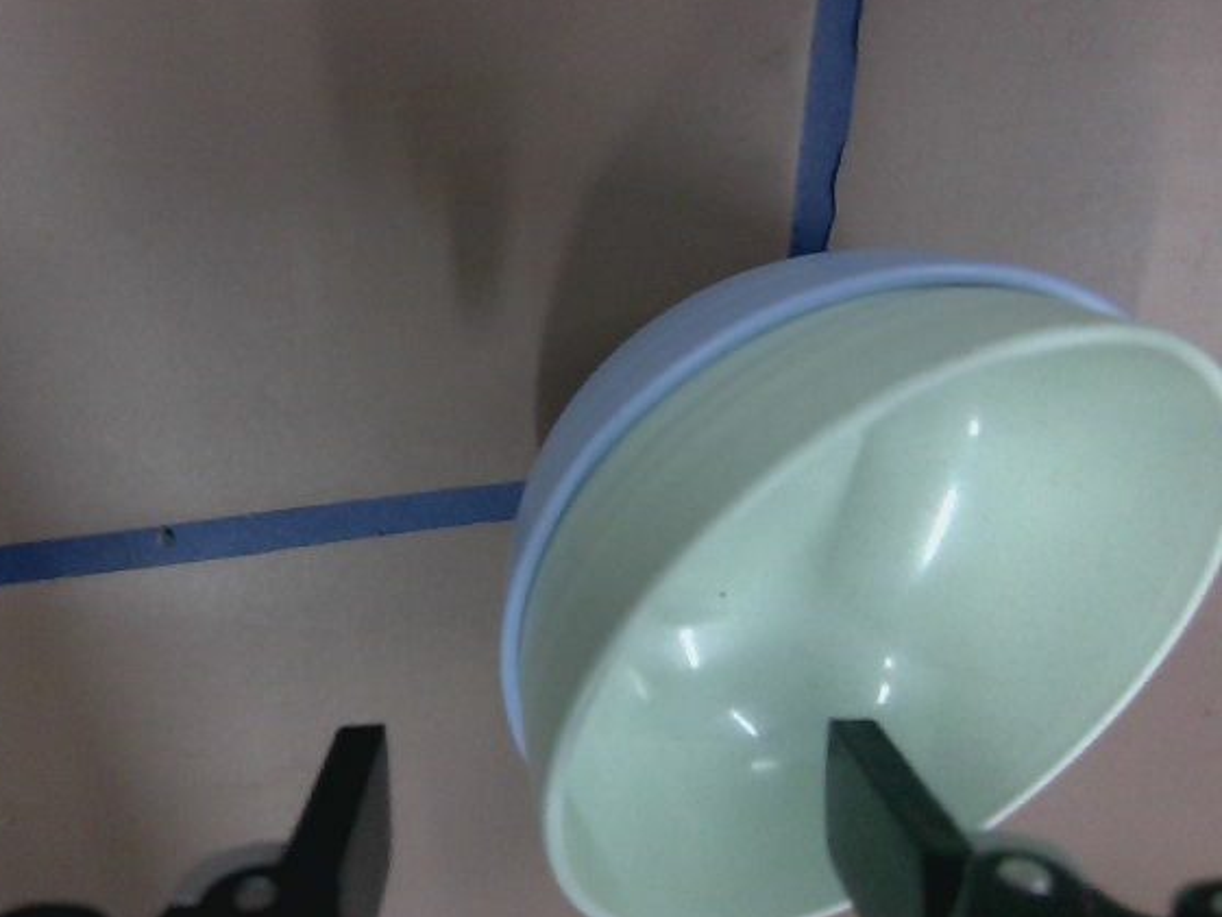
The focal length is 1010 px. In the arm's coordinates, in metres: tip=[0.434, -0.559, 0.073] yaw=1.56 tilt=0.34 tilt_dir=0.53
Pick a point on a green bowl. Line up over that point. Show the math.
Green bowl: pixel (924, 512)
Where the gripper would land: (519, 529)
Gap right in the image ≈ 0.087 m
Gap up in the image ≈ 0.004 m
Image right, in the arm's axes = (cos(yaw), sin(yaw)) = (cos(1.56), sin(1.56)) = (0.011, 1.000)
Image up, in the arm's axes = (-sin(yaw), cos(yaw)) = (-1.000, 0.011)
Move = gap right × image right + gap up × image up = 0.087 × (0.011, 1.000) + 0.004 × (-1.000, 0.011) = (-0.003, 0.087) m
Target = tip + move = (0.434, -0.559) + (-0.003, 0.087) = (0.431, -0.472) m
Distance to move = √((-0.003)² + 0.087²) = 0.087 m
Lined up before moving (within 0.02 m)? 0.087 ≥ 0.02, so no
